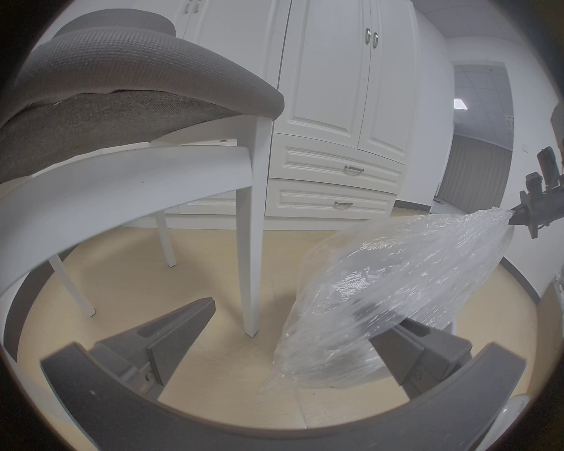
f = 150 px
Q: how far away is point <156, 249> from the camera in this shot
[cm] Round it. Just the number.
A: 51
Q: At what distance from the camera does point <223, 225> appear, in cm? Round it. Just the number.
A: 70
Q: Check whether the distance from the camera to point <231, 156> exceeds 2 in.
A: Yes.
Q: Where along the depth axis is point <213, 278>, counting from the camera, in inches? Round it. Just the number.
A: 18
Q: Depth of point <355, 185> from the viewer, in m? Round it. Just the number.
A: 0.70
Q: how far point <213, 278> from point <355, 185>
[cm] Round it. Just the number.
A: 74
